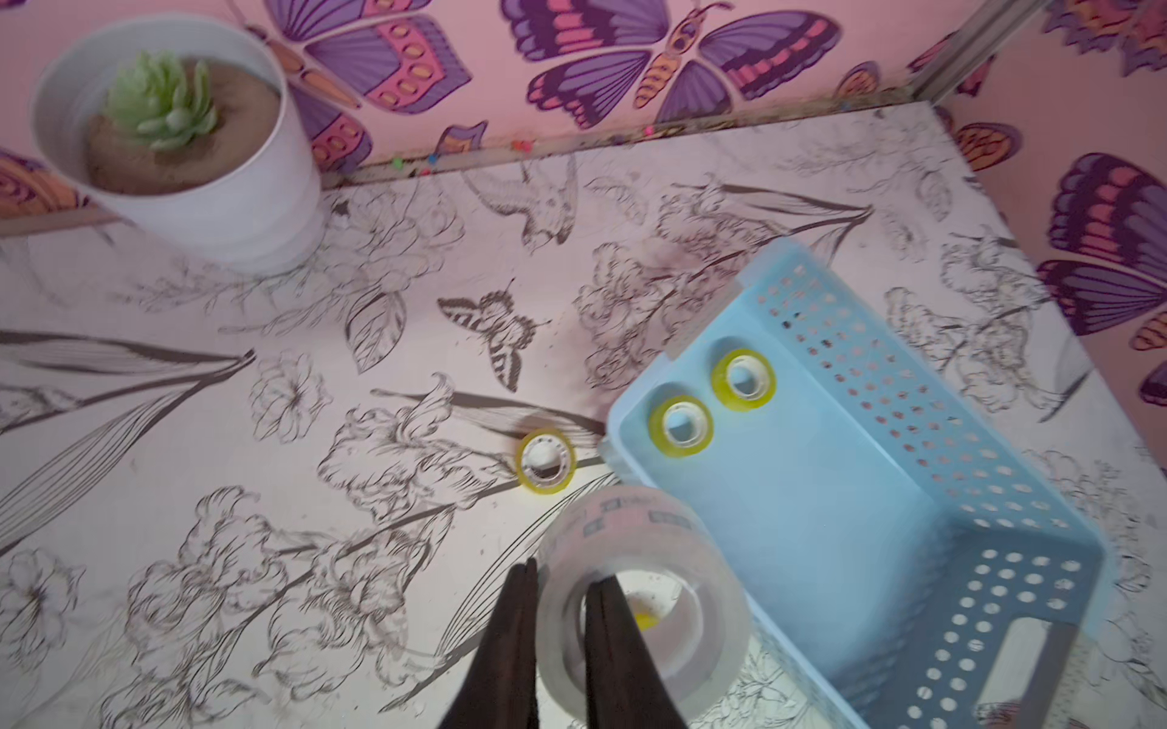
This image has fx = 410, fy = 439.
1. If the yellow tape roll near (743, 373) and the succulent were slid sideways until both sat on one line of sight from the camera, which would block the view of the other, the succulent or the yellow tape roll?
the succulent
2. In a Cartesian frame with y pointing up over the image, would subtracting the y of the succulent from the y of the yellow tape roll give a negative or positive number?
negative
3. If two balls were rolled at equal speed straight from the camera, one to the succulent and one to the yellow tape roll, which object would be hit later, the succulent or the yellow tape roll?
the yellow tape roll
4. If the yellow tape roll drifted to the left in the image, would it gain clearance from the succulent?
no
5. Which way should the gripper drift, left or right, to bump into the succulent?
left
